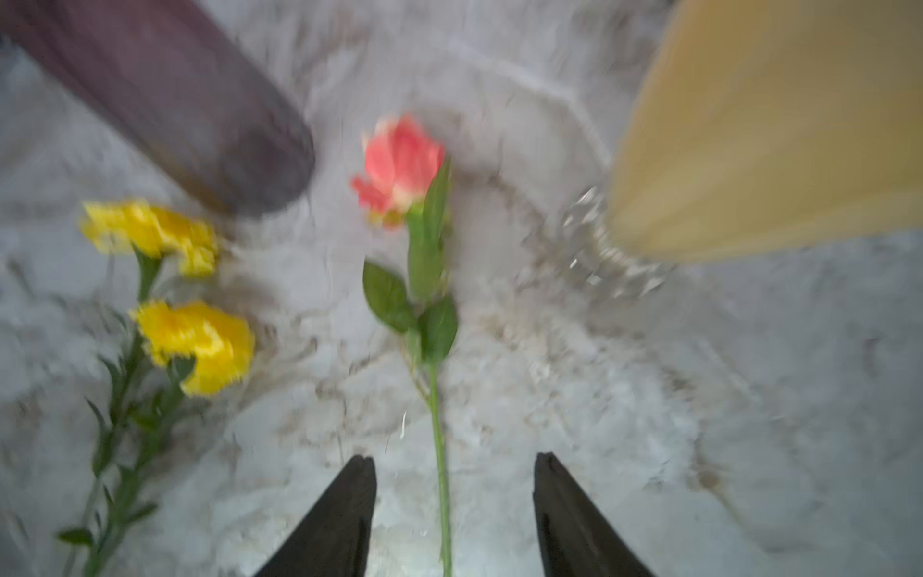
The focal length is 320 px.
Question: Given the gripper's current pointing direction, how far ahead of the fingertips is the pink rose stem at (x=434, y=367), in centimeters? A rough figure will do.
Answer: Around 12 centimeters

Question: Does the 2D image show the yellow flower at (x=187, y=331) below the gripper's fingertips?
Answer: No

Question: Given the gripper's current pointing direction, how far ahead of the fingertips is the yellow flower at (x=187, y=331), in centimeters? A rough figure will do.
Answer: Around 11 centimeters

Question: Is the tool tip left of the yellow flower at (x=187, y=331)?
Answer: No

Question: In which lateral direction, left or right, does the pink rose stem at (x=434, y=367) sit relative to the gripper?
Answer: Left

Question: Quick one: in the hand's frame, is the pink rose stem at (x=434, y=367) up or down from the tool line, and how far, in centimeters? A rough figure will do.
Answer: 6 centimeters down

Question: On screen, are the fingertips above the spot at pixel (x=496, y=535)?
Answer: Yes

